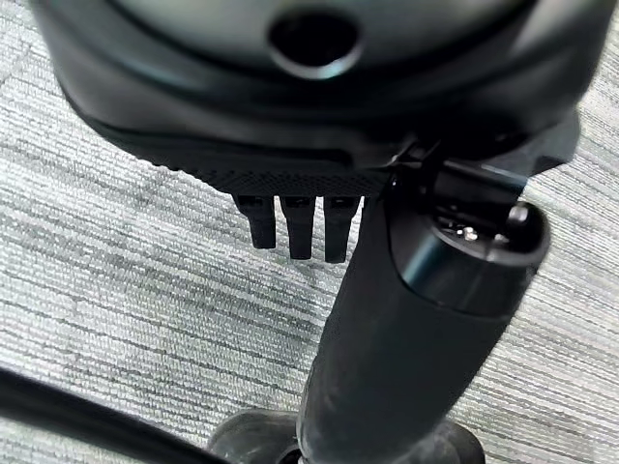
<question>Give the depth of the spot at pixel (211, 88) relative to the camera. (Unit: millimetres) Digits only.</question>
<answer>47</answer>
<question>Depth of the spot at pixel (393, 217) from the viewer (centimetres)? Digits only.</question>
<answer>6.3</answer>
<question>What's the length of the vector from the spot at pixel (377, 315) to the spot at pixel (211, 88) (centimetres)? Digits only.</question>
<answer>5.5</answer>
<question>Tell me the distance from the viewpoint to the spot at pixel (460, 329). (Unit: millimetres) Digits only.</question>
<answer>60</answer>
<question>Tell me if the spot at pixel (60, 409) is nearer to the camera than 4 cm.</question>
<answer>no</answer>
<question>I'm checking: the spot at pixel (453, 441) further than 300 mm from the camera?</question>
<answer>no</answer>
